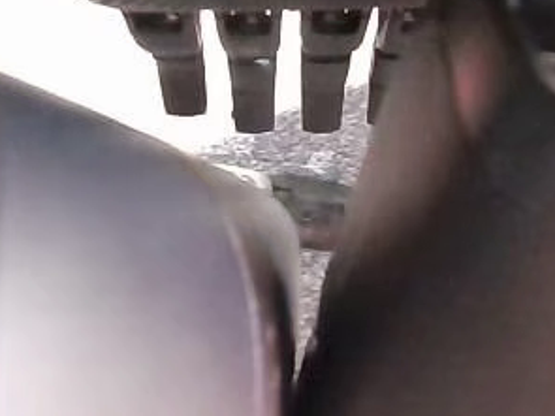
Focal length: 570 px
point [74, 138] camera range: 3 in
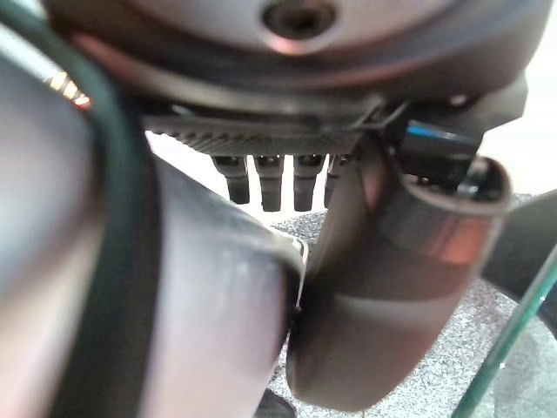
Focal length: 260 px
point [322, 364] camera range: 4 in
